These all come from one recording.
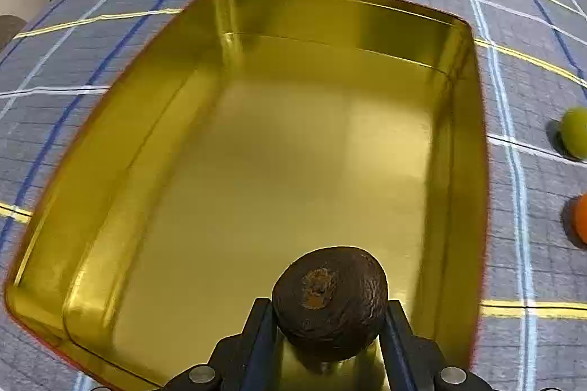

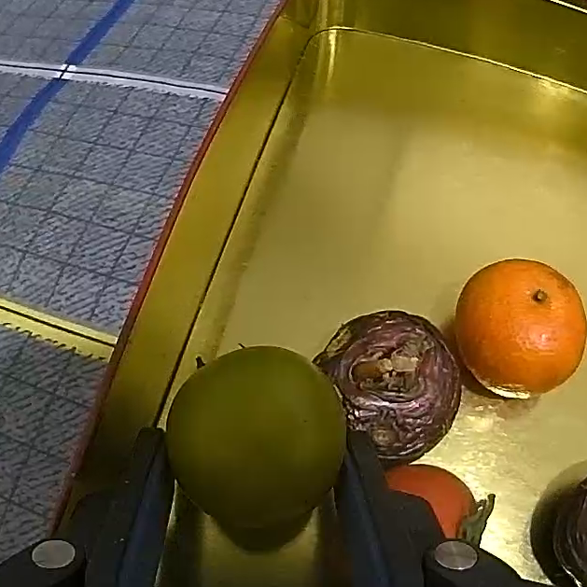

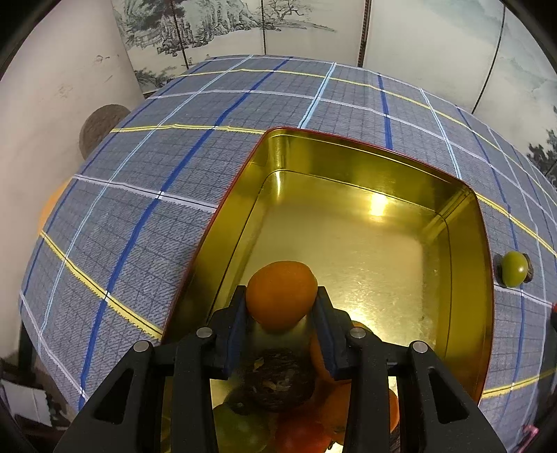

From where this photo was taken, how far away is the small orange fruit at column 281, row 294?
It's 97 mm away.
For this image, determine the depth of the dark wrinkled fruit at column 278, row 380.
About 89 mm.
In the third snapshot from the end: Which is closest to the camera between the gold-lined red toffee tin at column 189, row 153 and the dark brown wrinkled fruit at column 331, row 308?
the dark brown wrinkled fruit
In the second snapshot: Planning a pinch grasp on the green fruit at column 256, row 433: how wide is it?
I'd say 35 mm.
